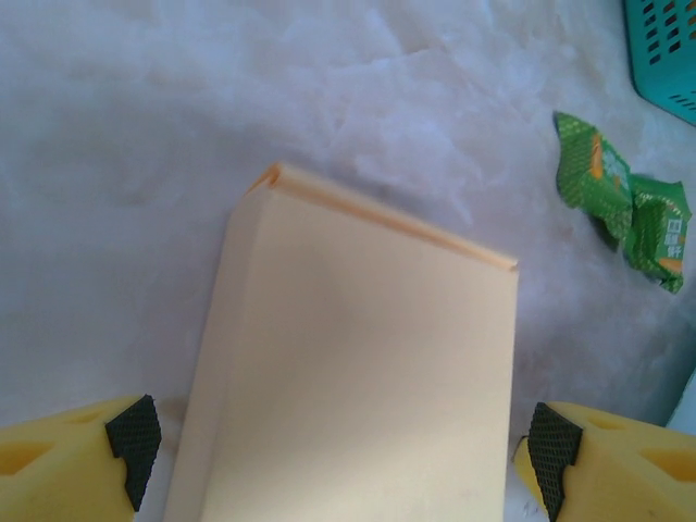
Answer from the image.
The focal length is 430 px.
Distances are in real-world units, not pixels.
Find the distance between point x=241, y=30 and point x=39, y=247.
11.0 cm

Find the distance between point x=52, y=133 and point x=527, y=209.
22.3 cm

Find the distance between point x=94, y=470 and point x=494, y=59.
26.6 cm

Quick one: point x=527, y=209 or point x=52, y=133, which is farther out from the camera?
point x=527, y=209

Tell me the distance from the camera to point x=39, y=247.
12.6 cm

